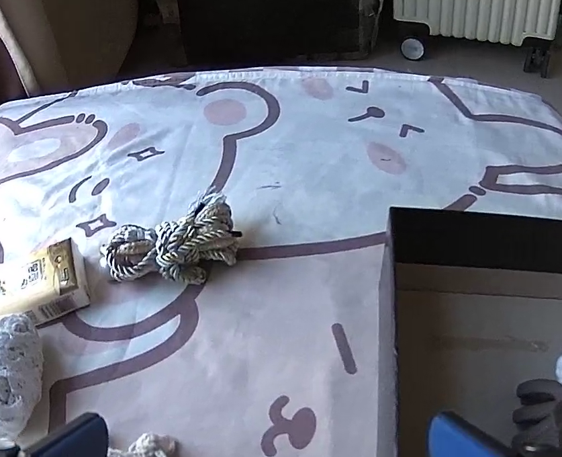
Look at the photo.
[request] Which is at a greater distance from the camera, the spot at pixel (x=532, y=429) or the spot at pixel (x=214, y=350)?
[reply] the spot at pixel (x=214, y=350)
[request] Let me check the distance from the spot at pixel (x=558, y=74) to the spot at pixel (x=479, y=359).
[reply] roughly 91.5 cm
[request] Is the spot at pixel (x=129, y=279) nearer than 47 cm to the camera or not? Answer yes or no.
[reply] yes
[request] Camera-to-spot at pixel (x=384, y=393) range?
[reply] roughly 23.4 cm
